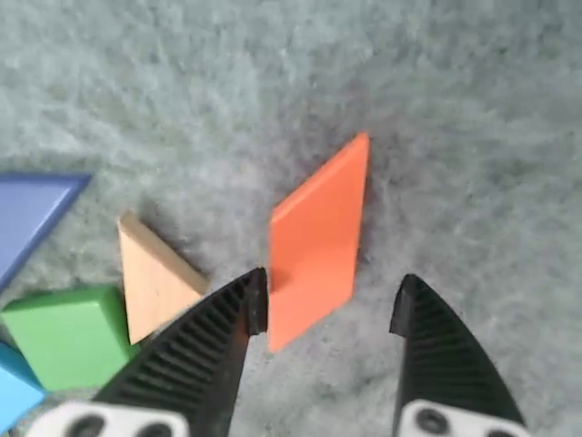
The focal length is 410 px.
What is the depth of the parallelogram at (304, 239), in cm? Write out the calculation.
Real size ≈ 2.6 cm
Opposite edges: (269, 236), (359, 246)
Size in pixels = sqrt((359 - 269)^2 + (246 - 236)^2) = 91 px
Distance from the camera = focal length * real size / size in pixels = 410 * 2.6 / 91 = 11.7 cm
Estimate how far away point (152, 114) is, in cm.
11.6
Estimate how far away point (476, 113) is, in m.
0.112
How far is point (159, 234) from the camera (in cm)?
13.2
